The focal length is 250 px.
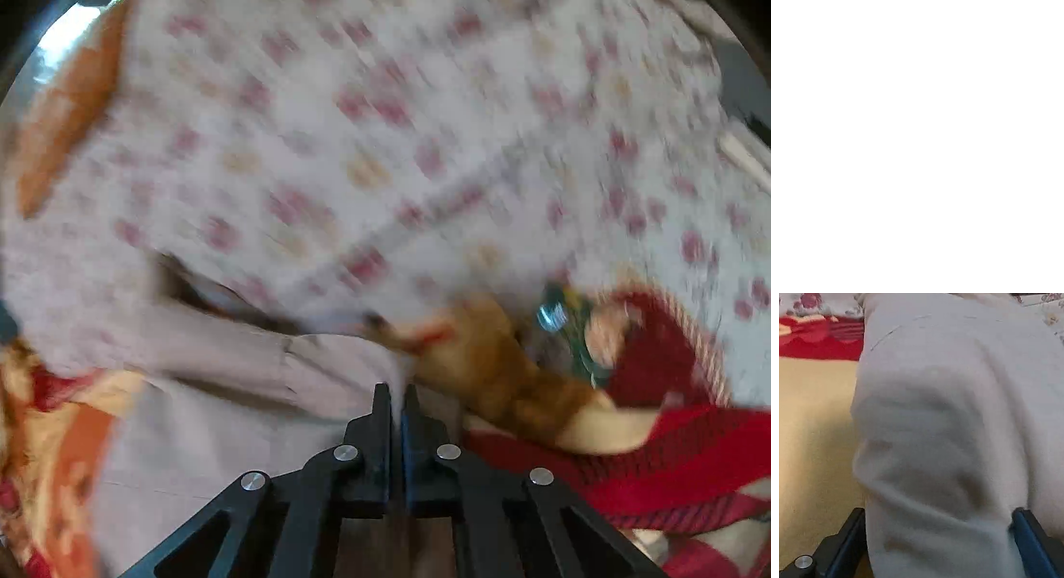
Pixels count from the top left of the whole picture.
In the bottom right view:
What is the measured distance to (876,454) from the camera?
9.3 centimetres

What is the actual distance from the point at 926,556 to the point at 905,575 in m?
0.011

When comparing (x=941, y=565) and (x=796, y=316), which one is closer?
(x=941, y=565)

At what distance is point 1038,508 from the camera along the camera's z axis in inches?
3.80

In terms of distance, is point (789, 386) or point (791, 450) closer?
point (791, 450)

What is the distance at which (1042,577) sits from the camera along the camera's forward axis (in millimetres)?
69

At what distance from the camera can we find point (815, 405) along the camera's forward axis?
0.531 ft

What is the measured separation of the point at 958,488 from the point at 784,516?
89 mm

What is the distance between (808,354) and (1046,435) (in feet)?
0.678

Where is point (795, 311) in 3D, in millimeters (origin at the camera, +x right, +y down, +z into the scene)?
(-142, -139, 227)

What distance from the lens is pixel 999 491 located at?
0.091m

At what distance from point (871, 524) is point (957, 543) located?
0.109 ft

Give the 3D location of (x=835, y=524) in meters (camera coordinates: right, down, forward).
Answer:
(-0.044, 0.044, 0.114)

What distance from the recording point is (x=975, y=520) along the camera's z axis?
0.286 ft

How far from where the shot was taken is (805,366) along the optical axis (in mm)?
191

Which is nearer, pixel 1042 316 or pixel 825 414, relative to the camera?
pixel 825 414

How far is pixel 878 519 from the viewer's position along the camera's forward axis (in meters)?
0.089
